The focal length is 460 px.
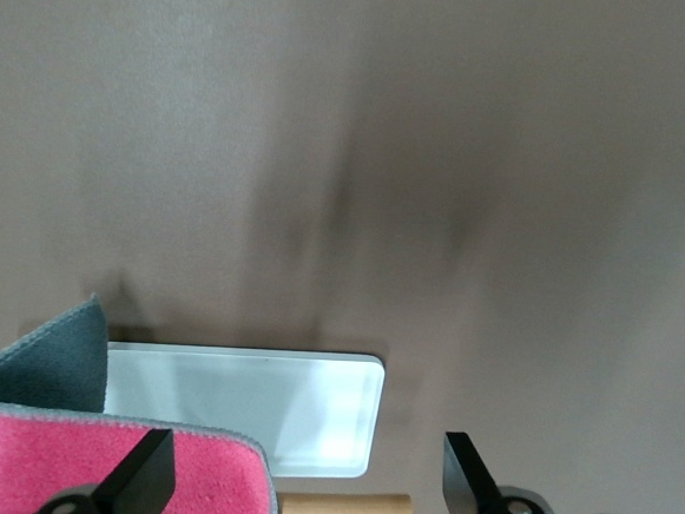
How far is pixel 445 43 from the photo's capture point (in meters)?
0.241

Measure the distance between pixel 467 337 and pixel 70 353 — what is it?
0.777 ft

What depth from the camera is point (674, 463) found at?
377 millimetres

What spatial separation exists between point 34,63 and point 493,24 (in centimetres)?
23.3

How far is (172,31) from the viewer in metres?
0.226

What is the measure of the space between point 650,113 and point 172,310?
307mm

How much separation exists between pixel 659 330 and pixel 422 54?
0.257m

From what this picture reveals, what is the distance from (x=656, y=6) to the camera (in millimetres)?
245

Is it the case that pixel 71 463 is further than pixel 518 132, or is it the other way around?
pixel 518 132

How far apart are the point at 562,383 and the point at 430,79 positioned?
23.7 centimetres

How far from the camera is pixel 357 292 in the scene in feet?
0.948

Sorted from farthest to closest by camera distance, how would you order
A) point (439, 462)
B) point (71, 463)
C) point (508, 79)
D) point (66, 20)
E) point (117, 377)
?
1. point (439, 462)
2. point (117, 377)
3. point (508, 79)
4. point (66, 20)
5. point (71, 463)

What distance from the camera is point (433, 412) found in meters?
0.331

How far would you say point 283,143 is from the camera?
0.825 ft

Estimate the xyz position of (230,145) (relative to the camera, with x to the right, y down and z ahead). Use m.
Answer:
(-0.061, -0.061, 0.249)

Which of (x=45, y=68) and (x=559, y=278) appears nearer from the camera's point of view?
(x=45, y=68)

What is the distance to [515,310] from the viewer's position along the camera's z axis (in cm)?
30.6

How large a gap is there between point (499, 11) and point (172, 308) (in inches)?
9.78

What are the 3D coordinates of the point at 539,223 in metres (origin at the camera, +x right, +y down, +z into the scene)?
(0.122, -0.021, 0.284)

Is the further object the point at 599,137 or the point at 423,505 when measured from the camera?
the point at 423,505

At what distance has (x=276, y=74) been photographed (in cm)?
23.8

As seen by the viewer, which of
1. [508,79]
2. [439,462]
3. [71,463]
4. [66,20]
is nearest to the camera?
[71,463]

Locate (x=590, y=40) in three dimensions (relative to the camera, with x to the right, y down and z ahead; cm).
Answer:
(13.4, -11.7, 24.8)
